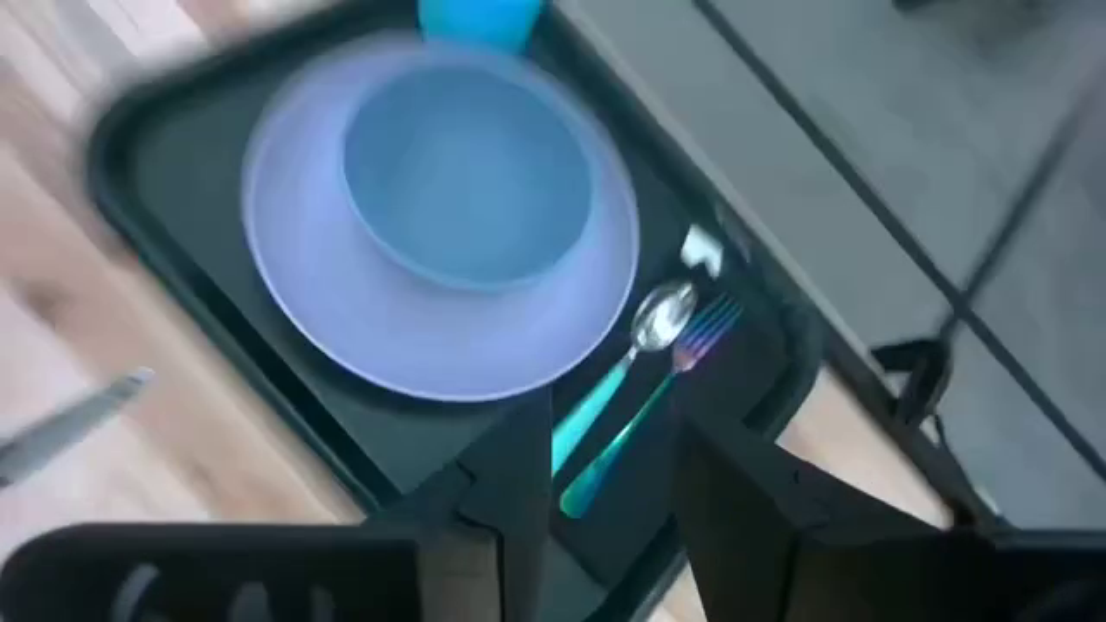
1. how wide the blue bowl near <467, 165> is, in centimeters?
14.4
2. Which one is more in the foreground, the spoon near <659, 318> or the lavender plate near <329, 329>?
lavender plate
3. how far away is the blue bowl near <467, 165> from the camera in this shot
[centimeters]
36.1
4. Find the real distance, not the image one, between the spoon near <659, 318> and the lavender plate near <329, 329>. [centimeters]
22.6
